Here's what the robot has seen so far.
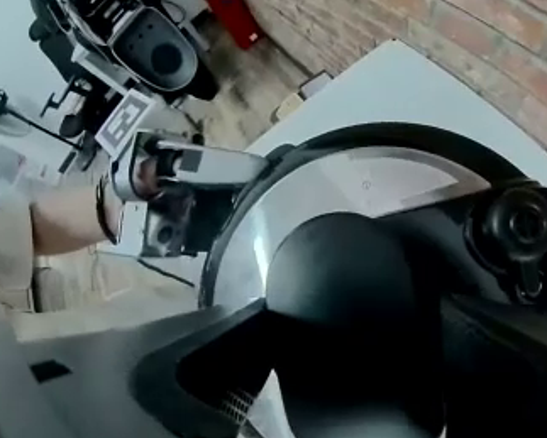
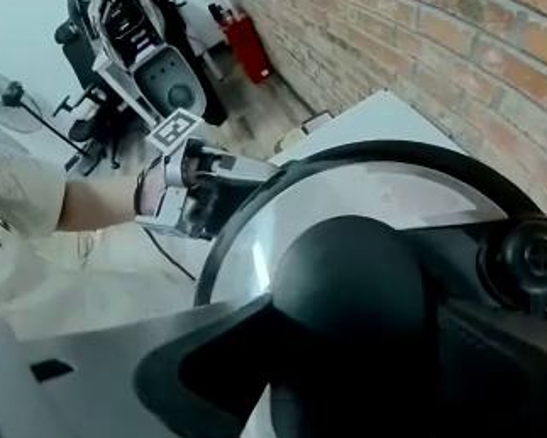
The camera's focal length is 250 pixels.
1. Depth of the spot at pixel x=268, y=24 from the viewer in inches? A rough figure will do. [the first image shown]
50
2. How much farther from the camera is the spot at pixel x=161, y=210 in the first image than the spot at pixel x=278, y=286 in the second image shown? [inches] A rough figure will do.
5
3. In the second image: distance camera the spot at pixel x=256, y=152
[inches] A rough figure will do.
66
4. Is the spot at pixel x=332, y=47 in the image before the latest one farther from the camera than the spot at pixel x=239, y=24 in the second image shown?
No
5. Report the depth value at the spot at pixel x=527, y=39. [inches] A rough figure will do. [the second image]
6
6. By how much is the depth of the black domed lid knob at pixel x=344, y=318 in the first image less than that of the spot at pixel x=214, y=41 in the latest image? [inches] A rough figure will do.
85
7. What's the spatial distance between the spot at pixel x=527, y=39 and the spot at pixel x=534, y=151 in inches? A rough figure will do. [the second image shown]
7
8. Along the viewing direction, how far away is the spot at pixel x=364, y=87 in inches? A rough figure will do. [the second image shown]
25
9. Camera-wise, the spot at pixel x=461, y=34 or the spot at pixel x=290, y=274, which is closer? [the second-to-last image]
spot at pixel x=290, y=274
